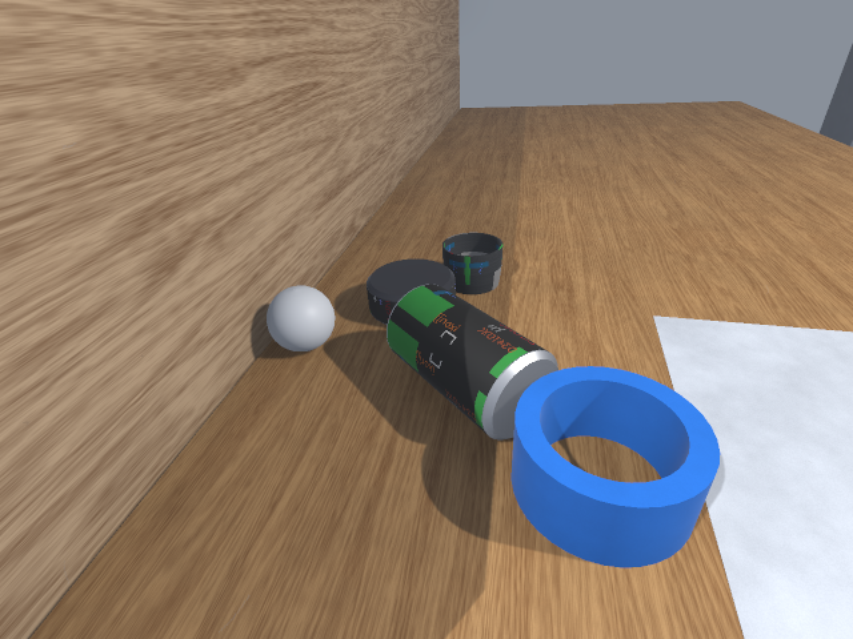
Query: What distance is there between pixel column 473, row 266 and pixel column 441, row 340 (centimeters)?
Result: 16
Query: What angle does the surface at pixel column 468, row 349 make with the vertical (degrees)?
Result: 56
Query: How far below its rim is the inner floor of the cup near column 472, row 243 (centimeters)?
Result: 4
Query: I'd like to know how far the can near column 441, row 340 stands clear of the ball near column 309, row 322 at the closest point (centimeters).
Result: 6
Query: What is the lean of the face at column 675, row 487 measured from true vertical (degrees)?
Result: 90
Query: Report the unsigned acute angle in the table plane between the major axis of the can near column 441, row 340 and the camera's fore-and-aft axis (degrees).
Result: 33
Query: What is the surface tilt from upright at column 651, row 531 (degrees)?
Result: 0
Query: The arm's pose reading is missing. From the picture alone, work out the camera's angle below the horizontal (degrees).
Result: 32
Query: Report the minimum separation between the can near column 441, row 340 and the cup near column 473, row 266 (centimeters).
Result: 8
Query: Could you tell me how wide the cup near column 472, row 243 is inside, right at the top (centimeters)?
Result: 6
